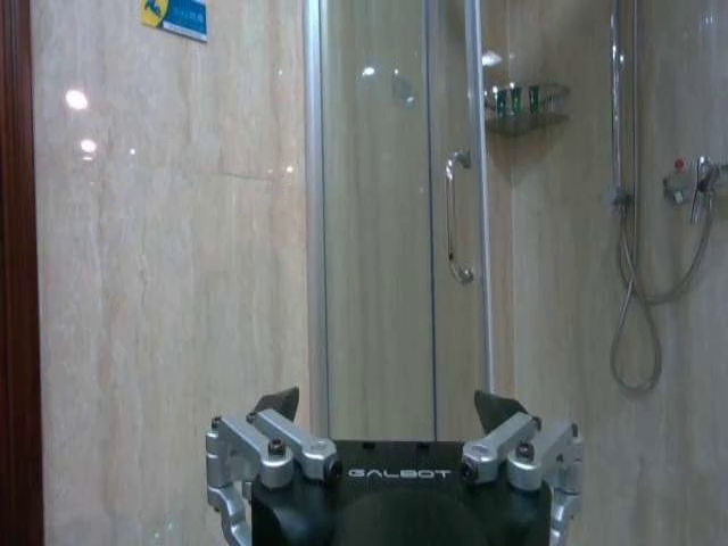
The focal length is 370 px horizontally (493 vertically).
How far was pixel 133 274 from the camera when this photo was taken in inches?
27.78

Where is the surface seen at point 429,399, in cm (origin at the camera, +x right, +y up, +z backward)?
(10.4, -15.5, -62.5)

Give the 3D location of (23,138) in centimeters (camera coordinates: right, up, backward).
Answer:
(-55.9, 16.8, -60.7)

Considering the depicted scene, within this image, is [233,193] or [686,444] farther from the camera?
[686,444]

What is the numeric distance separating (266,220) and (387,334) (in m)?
0.349

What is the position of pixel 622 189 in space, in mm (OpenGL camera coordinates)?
(743, 190, -1076)

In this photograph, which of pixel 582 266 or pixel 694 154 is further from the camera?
pixel 582 266

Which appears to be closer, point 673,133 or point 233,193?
point 233,193

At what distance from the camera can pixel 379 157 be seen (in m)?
0.743

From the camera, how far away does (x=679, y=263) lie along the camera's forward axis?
1.012 metres

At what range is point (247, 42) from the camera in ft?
2.726

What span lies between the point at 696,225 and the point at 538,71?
0.623 m

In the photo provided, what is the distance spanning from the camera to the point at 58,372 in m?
0.643

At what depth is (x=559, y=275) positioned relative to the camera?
1272mm

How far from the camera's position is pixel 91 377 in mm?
668

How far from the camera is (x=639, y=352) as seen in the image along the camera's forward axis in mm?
1084

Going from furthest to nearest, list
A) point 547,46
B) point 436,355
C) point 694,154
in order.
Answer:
point 547,46
point 694,154
point 436,355

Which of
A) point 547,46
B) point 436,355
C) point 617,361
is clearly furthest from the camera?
point 547,46

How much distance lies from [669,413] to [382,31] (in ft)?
3.545

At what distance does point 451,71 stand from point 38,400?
2.591ft

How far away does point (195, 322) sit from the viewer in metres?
0.764

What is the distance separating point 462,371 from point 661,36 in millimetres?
1017

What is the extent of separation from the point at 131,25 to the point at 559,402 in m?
1.415
